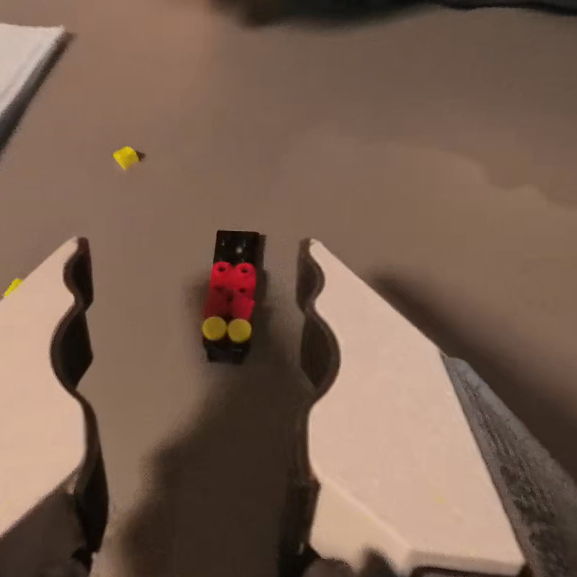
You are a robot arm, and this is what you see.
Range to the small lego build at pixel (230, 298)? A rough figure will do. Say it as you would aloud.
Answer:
seven inches
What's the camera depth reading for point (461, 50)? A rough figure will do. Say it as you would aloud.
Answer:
ten inches
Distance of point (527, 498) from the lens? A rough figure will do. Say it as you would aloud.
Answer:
three inches
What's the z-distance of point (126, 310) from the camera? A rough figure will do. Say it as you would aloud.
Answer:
seven inches
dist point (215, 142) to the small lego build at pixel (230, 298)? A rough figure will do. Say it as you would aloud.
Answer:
three inches
